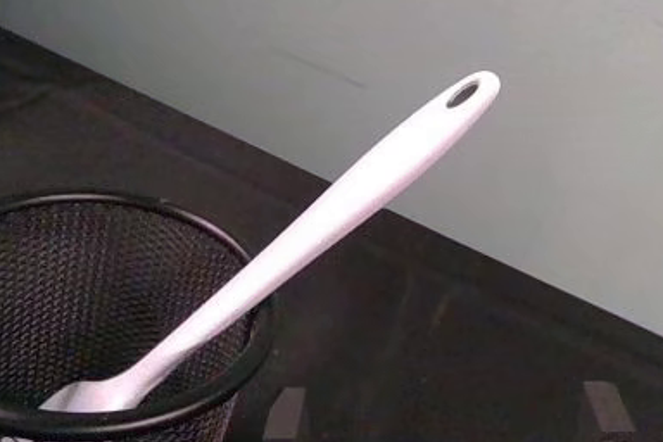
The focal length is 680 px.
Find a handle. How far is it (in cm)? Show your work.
Pixel: (389, 168)
Opposite edges: (133, 387), (495, 76)
Size in pixels = √((495 - 133)² + (387 - 76)²) = 477 px
True size ≈ 13.2 cm
Distance from the camera = focal length × true size / size in pixels = 680 × 13.2 / 477 = 18.8 cm
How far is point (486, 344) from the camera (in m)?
0.35
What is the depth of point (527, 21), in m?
0.68
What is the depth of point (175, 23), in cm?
80.4
